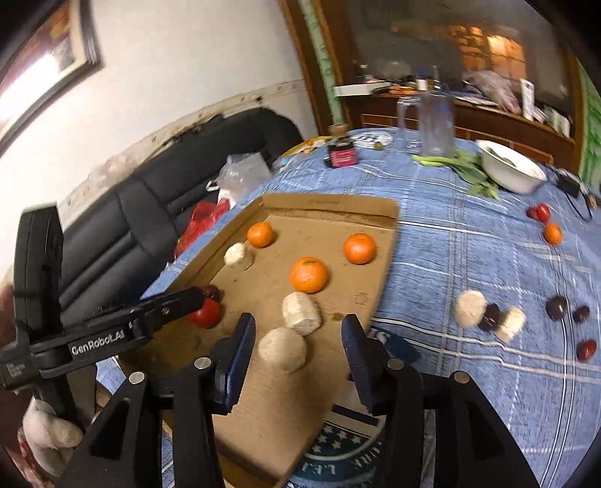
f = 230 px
is the surface at (222, 291) closer than 40 cm to the camera
Answer yes or no.
=> yes
How far from the camera would you say the surface at (214, 209) is?
=> The camera is separated from the surface at (214, 209) by 73.4 cm.
Is it the surface at (470, 125) or the surface at (290, 434) that's farther from the camera?
=> In terms of distance to the camera, between the surface at (470, 125) and the surface at (290, 434) the larger belongs to the surface at (470, 125).
please estimate depth for the surface at (474, 178)
=> The range from the camera to the surface at (474, 178) is 29.5 cm.
Estimate depth: the surface at (131, 104).
=> The camera depth at the surface at (131, 104) is 76.0 cm.
Can you tell how far the surface at (301, 280) is from the camera?
=> The estimated depth of the surface at (301, 280) from the camera is 21.1 cm.
How far apart, point to point, are the surface at (222, 291) and the surface at (290, 434)?
=> distance from the surface at (222, 291) to the surface at (290, 434) is roughly 17.2 cm
